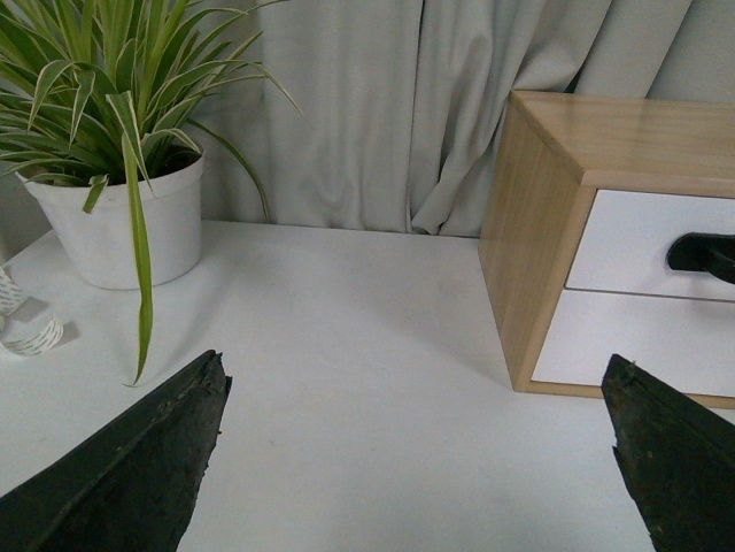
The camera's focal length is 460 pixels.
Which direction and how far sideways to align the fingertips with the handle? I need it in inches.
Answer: 8.6 inches right.
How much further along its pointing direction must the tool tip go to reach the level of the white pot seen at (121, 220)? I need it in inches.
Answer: 13.2 inches.
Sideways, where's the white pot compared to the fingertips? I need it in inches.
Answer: 9.8 inches left.
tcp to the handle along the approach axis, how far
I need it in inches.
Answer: 7.8 inches.
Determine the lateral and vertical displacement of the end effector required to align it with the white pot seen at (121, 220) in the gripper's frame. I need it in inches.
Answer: 9.8 inches left, 4.0 inches down.
